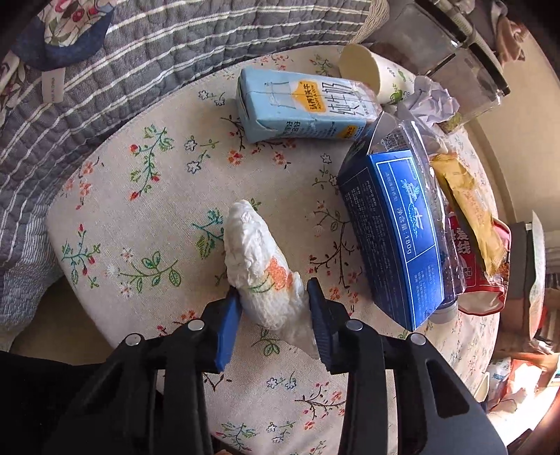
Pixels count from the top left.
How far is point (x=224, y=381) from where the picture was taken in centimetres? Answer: Depth: 11.0 cm.
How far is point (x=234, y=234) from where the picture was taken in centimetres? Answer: Depth: 10.4 cm.
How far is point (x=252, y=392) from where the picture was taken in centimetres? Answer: Depth: 11.4 cm.
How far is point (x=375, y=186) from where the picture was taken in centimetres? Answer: Depth: 10.8 cm.
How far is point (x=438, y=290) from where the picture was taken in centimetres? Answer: Depth: 10.9 cm.
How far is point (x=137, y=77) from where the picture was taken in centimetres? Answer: Depth: 9.8 cm.
